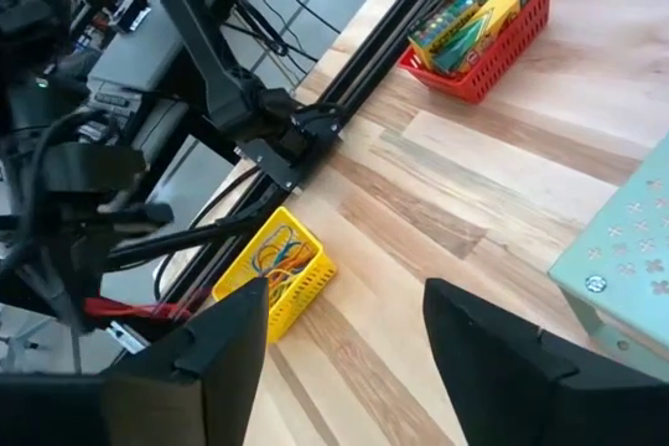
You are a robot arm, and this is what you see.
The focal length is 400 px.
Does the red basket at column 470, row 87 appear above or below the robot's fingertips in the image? In the image, the red basket at column 470, row 87 is above the robot's fingertips.
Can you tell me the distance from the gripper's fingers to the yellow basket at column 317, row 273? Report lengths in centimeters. I'd put it at 36.5 centimeters.
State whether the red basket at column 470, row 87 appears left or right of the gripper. The answer is right.
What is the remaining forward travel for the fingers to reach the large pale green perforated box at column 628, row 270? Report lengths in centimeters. 9.0 centimeters forward.
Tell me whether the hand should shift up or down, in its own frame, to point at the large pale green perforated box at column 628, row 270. Move the gripper down.
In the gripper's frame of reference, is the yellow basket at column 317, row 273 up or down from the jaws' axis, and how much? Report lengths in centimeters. Move the gripper 16.2 centimeters down.
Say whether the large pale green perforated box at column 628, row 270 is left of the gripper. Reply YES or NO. NO
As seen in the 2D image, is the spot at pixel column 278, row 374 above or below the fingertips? In the 2D image, the spot at pixel column 278, row 374 is below the fingertips.
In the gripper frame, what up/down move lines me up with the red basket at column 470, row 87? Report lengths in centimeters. It's 4.3 centimeters up.
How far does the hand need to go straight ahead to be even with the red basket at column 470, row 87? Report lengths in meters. Something like 0.383 meters.
